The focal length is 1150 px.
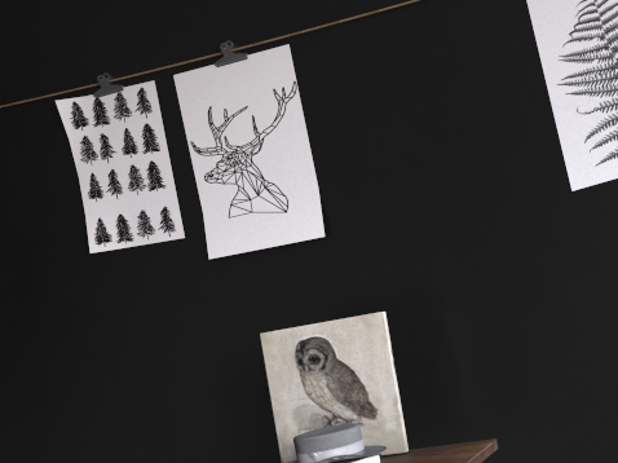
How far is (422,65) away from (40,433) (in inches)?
80.9

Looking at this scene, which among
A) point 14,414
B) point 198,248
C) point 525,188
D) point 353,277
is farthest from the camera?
point 14,414

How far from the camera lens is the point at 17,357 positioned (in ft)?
14.7

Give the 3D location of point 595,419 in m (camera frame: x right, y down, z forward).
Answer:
(0.90, 0.59, 3.52)

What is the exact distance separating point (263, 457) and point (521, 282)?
3.76ft

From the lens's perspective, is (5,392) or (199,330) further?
(5,392)

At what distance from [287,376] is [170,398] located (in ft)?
2.37

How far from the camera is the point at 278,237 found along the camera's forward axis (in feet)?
12.9

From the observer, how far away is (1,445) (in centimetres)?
455

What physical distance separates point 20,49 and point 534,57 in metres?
1.92

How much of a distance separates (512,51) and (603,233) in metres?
0.63

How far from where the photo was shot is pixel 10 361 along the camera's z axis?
14.8 ft

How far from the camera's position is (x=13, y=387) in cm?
450

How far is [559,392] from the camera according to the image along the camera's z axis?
3570 millimetres

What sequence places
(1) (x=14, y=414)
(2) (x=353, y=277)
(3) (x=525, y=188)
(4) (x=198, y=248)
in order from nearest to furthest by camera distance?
(3) (x=525, y=188), (2) (x=353, y=277), (4) (x=198, y=248), (1) (x=14, y=414)

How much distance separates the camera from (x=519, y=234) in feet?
11.8

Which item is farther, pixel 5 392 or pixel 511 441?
pixel 5 392

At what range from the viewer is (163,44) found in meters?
4.11

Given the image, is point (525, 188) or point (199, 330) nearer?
point (525, 188)

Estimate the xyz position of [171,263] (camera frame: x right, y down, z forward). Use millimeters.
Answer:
(-488, 117, 4158)

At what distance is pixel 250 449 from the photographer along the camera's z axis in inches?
160

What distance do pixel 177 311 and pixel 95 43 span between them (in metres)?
0.99

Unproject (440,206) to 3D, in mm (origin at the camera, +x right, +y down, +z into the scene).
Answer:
(424, -81, 3709)
